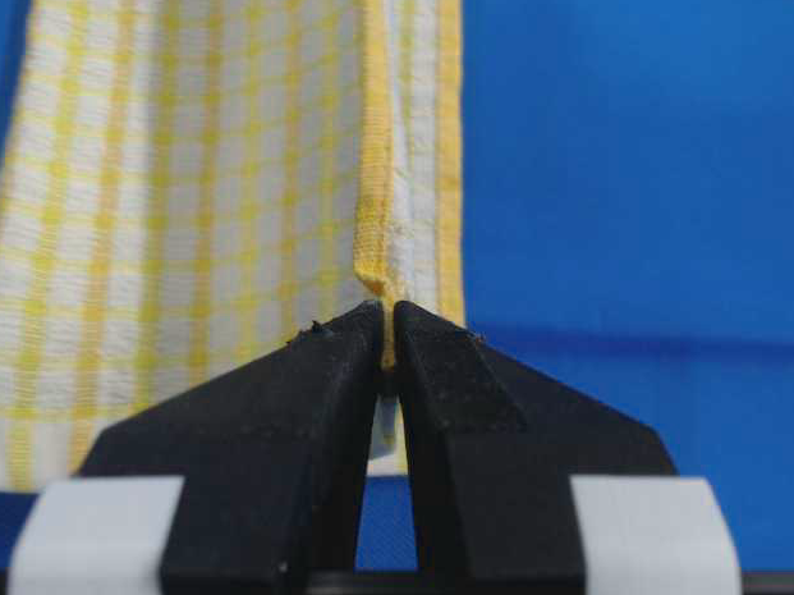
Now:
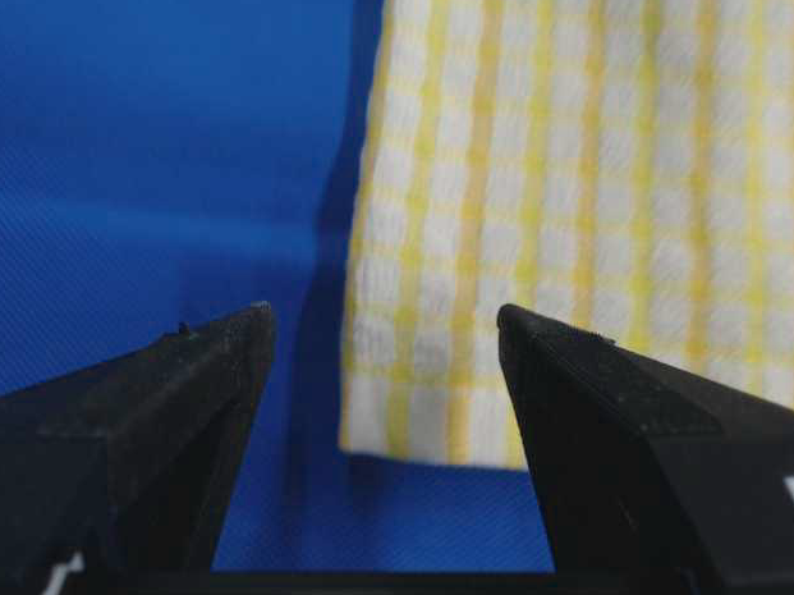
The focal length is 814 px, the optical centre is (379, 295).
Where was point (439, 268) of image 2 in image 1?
[63, 317]
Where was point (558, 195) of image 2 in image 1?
[177, 251]
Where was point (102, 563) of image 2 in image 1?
on the gripper
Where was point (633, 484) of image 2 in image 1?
on the gripper
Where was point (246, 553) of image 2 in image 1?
out of view
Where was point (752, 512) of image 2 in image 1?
on the gripper
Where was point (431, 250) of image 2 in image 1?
[55, 302]
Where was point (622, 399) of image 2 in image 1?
on the gripper
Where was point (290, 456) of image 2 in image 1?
out of view
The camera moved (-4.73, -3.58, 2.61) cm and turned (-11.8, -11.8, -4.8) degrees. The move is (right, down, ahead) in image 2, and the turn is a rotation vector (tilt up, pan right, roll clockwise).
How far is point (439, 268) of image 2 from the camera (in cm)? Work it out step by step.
In image 1: (63, 317)
Lens distortion: small
With the camera's turn undone = (63, 317) rotated by (11.8, 11.8, 4.8) degrees = (247, 132)
Disparity in x = 247 - 439 = -192 px
Pixels from centre = 247 - 379 = -132 px
Depth = (focal length * move right - pixels from centre * move ahead) / disparity = (814 * (-4.73) - (-132) * 2.61) / (-192) = (-3850.22 - (-344.52)) / (-192) = -3505.7 / (-192) = 18.3 cm
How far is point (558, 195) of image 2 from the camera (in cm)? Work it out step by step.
In image 1: (177, 251)
Lens distortion: small
With the camera's turn undone = (177, 251) rotated by (11.8, 11.8, 4.8) degrees = (357, 72)
Disparity in x = 357 - 558 = -201 px
Pixels from centre = 357 - 379 = -22 px
Depth = (focal length * move right - pixels from centre * move ahead) / disparity = (814 * (-4.73) - (-22) * 2.61) / (-201) = (-3850.22 - (-57.42)) / (-201) = -3792.8 / (-201) = 18.9 cm
